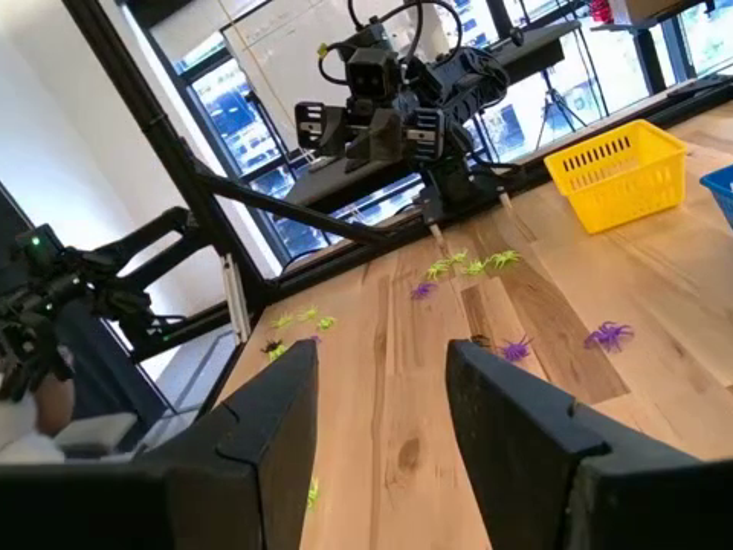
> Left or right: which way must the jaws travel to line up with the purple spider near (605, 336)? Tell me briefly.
Right.
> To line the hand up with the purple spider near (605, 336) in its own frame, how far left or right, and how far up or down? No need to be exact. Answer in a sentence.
Shift 187 mm to the right and 117 mm down.
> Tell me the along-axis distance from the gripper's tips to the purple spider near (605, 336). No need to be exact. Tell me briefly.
Approximately 236 mm.
